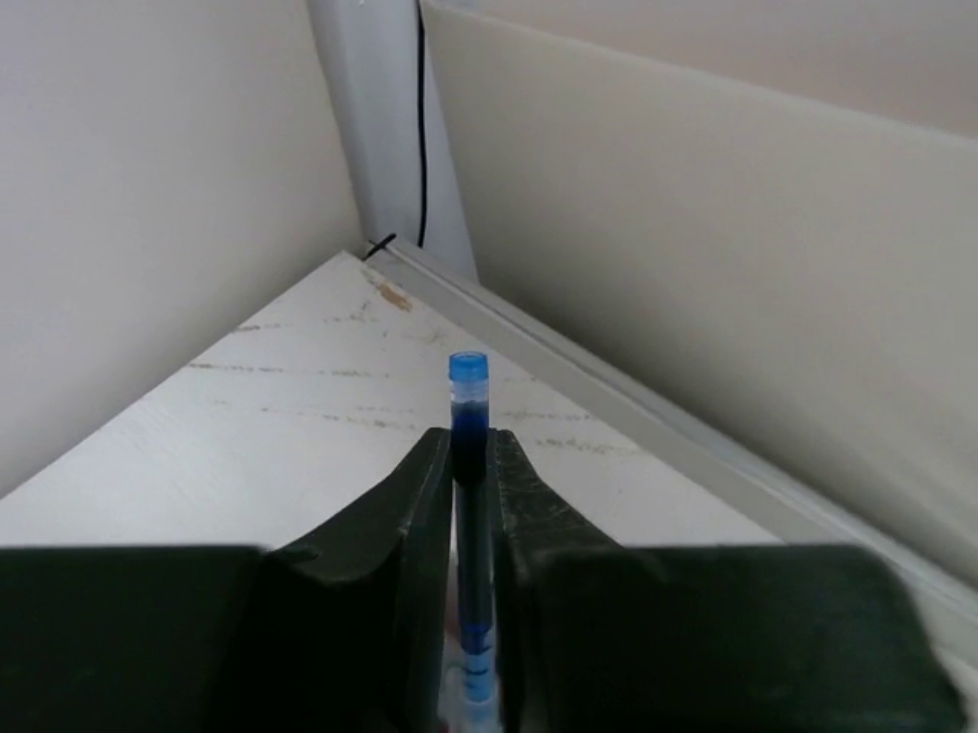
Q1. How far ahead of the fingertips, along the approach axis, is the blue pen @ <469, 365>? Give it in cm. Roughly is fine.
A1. 1 centimetre

